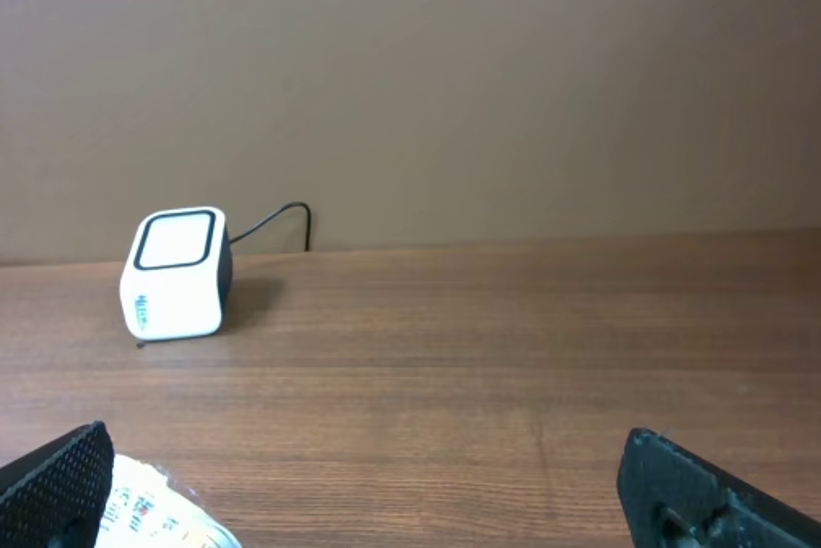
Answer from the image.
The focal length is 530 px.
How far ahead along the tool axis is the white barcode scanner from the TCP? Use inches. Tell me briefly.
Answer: The white barcode scanner: 13.8 inches.
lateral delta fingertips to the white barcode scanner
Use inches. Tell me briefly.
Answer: Approximately 6.7 inches left.
